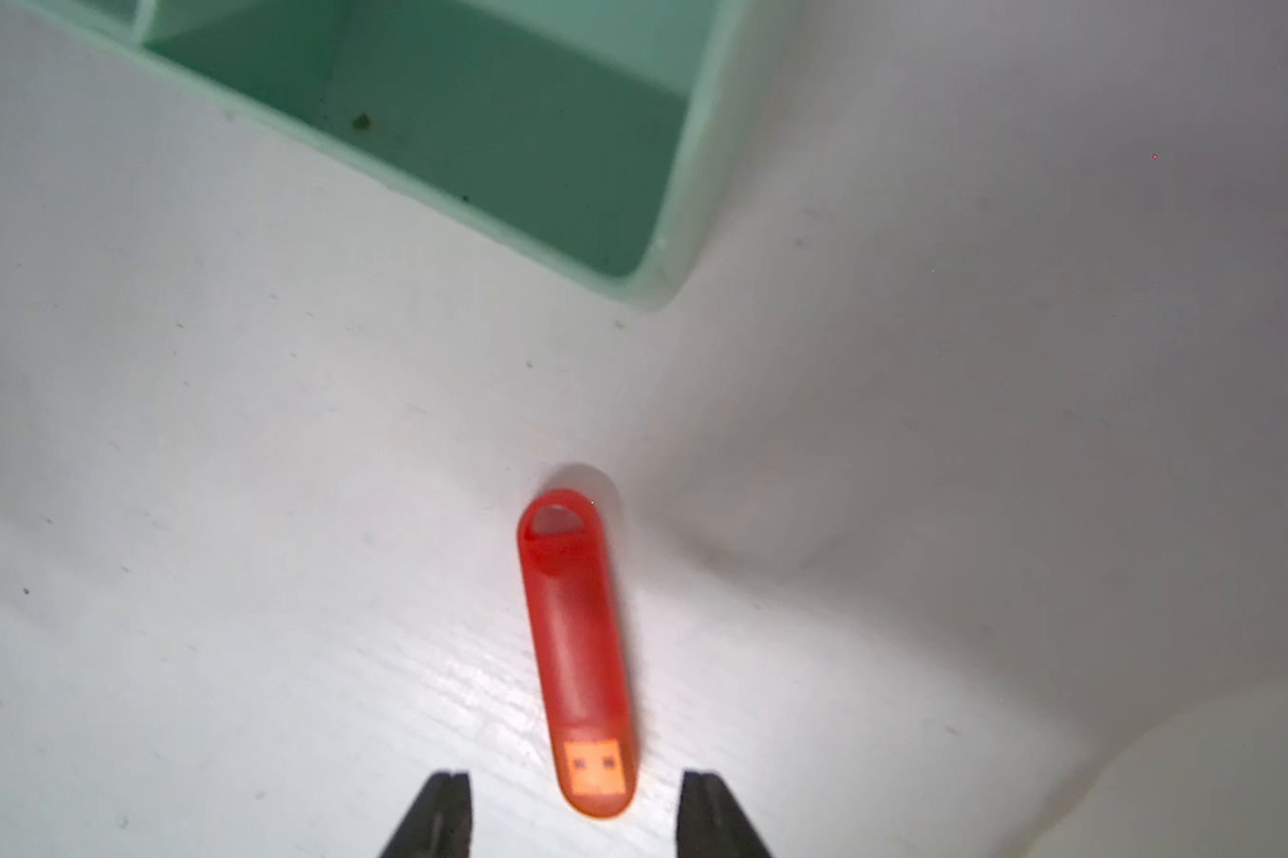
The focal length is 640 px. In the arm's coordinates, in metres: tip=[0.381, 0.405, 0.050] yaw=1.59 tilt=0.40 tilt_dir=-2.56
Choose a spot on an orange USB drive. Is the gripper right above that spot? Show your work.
Orange USB drive: at (558, 529)
Where the gripper would land: (595, 701)
Gap right in the image ≈ -0.009 m
Gap up in the image ≈ 0.030 m
Image right, in the arm's axes = (cos(yaw), sin(yaw)) = (cos(1.59), sin(1.59)) = (-0.019, 1.000)
Image up, in the arm's axes = (-sin(yaw), cos(yaw)) = (-1.000, -0.019)
Move = gap right × image right + gap up × image up = -0.009 × (-0.019, 1.000) + 0.030 × (-1.000, -0.019) = (-0.030, -0.010) m
Goal = tip + move = (0.381, 0.405) + (-0.030, -0.010) = (0.351, 0.395) m
Distance to move = √((-0.030)² + (-0.010)²) = 0.032 m
Lined up (within 0.02 m)? 0.032 ≥ 0.02, so no
